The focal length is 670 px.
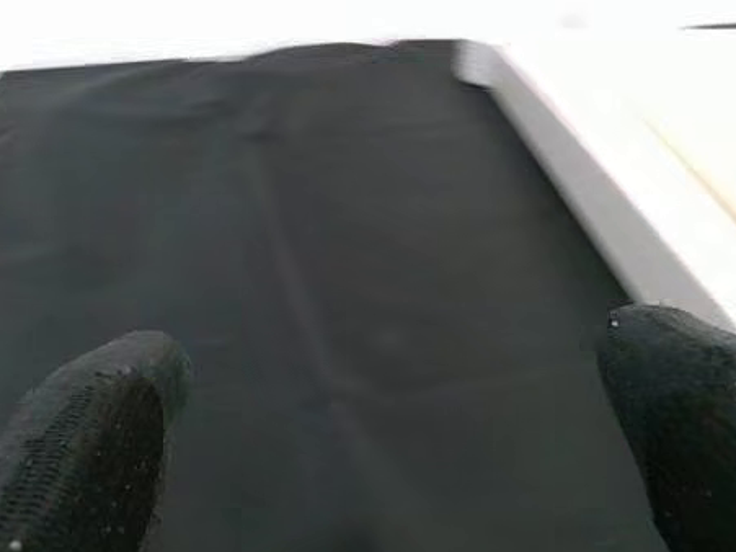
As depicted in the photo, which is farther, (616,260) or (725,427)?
(616,260)

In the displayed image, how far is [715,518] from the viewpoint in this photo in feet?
0.241

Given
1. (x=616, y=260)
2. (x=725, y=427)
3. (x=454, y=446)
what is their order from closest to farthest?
(x=725, y=427) → (x=454, y=446) → (x=616, y=260)

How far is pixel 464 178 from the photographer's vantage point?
378 millimetres

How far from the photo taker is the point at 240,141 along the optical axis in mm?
400

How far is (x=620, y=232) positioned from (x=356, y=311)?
127 mm

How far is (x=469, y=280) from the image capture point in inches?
12.18

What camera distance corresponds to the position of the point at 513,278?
12.22 inches

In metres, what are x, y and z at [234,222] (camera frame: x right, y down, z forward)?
(-0.068, -0.026, 0.335)

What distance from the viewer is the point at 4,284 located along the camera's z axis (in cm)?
29.8

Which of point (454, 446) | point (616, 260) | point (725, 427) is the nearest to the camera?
point (725, 427)

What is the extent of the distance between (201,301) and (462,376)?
0.117 m

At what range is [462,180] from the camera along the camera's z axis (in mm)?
376

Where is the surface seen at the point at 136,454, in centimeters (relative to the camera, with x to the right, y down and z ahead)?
(-2.8, 2.2, 7.8)

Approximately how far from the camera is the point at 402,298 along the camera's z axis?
0.296 meters

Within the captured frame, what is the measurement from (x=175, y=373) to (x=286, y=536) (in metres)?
0.131

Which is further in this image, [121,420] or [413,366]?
[413,366]

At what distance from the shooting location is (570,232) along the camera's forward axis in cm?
33.9

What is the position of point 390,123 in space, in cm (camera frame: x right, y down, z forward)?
(1.5, -9.8, 42.9)

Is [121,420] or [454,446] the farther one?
[454,446]

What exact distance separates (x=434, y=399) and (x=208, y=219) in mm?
157

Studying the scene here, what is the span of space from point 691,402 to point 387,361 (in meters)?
0.191

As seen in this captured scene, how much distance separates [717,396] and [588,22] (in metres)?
0.635
